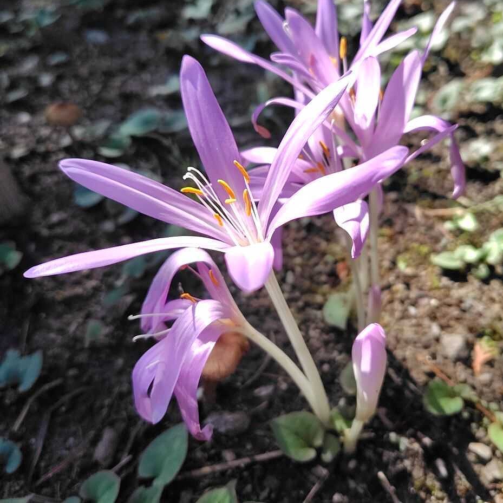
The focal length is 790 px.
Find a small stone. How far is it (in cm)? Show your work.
Location: (228, 422)
Edges: (204, 420), (249, 423)
Size in pixels = √((249 - 204)² + (423 - 420)²) = 45 px
True size ≈ 1.5 cm
Depth = focal length × true size / size in pixels = 790 × 1.5 / 45 = 26.3 cm
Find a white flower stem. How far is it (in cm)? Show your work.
Location: (299, 348)
Edges: (270, 272), (328, 424)
Size in pixels = √((328 - 270)² + (424 - 272)²) = 163 px
True size ≈ 4.6 cm
Depth = focal length × true size / size in pixels = 790 × 4.6 / 163 = 22.3 cm
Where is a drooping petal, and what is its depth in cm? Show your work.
Location: (121, 255)
Edges: (26, 270), (227, 245)
Size in pixels = √((227 - 26)² + (270 - 245)²) = 203 px
True size ≈ 4.8 cm
Depth = focal length × true size / size in pixels = 790 × 4.8 / 203 = 18.7 cm
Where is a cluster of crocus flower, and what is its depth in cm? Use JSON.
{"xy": [263, 203], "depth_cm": 20.1}
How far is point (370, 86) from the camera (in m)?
0.22
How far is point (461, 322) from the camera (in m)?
0.28
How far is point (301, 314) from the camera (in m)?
0.29
